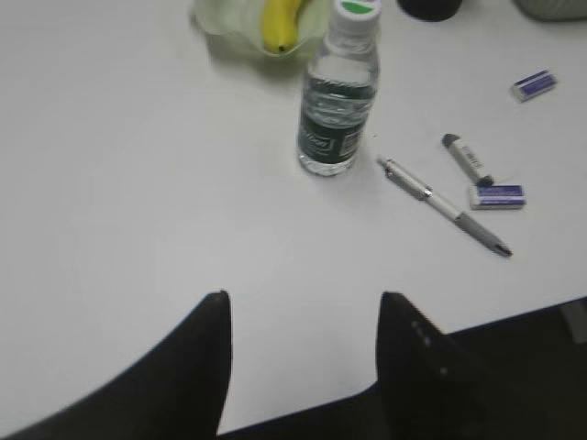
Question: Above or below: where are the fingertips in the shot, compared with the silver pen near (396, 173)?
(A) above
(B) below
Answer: (B)

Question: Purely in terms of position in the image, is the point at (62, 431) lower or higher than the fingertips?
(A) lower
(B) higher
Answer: (A)

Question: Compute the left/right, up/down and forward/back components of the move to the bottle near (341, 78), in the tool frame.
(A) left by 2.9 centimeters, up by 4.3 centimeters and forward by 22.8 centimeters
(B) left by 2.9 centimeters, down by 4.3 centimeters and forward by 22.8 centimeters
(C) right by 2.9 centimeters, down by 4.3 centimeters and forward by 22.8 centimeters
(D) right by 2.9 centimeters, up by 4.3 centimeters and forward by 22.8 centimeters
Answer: (D)

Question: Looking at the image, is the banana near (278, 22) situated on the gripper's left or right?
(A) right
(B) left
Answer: (B)

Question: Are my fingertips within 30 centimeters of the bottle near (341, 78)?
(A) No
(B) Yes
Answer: (B)

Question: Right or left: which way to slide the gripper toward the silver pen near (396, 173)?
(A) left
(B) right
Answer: (B)

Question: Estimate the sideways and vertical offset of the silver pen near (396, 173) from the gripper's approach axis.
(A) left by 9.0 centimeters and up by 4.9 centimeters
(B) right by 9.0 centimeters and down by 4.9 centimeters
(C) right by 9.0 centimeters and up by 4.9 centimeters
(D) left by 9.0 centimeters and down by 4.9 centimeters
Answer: (B)

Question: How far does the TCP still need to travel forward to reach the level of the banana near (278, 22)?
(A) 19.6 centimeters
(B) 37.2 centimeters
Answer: (B)

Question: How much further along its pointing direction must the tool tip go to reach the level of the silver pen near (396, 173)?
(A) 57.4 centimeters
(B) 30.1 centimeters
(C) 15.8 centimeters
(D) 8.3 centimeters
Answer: (B)

